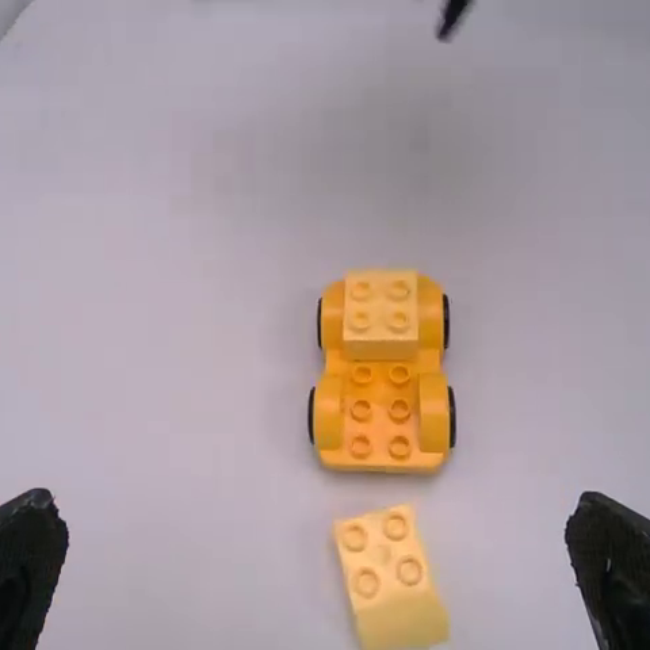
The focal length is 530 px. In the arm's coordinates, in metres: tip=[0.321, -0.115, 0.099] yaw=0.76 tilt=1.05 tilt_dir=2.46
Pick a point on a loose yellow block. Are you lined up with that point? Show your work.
Loose yellow block: pixel (392, 576)
Spot straight below the gripper: (384, 598)
Gap right in the image ≈ 0.004 m
Gap up in the image ≈ 0.007 m
Image right, in the arm's axes = (cos(yaw), sin(yaw)) = (cos(0.76), sin(0.76)) = (0.725, 0.689)
Image up, in the arm's axes = (-sin(yaw), cos(yaw)) = (-0.689, 0.725)
Move = gap right · image right + gap up · image up = 0.004 · (0.725, 0.689) + 0.007 · (-0.689, 0.725) = (-0.002, 0.008) m
New position = tip + move = (0.321, -0.115) + (-0.002, 0.008) = (0.319, -0.107) m
Length of the move = √((-0.002)² + 0.008²) = 0.008 m
Lined up (within 0.02 m)? 0.008 < 0.02, so yes
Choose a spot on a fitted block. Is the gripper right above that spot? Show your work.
Fitted block: pixel (381, 314)
Spot straight below the gripper: (384, 598)
Gap right in the image ≈ 0.010 m
Gap up in the image ≈ 0.108 m
Image right, in the arm's axes = (cos(yaw), sin(yaw)) = (cos(0.76), sin(0.76)) = (0.725, 0.689)
Image up, in the arm's axes = (-sin(yaw), cos(yaw)) = (-0.689, 0.725)
Move = gap right · image right + gap up · image up = 0.010 · (0.725, 0.689) + 0.108 · (-0.689, 0.725) = (-0.067, 0.085) m
New position = tip + move = (0.321, -0.115) + (-0.067, 0.085) = (0.254, -0.030) m
Length of the move = √((-0.067)² + 0.085²) = 0.108 m
Lined up (within 0.02 m)? 0.108 ≥ 0.02, so no
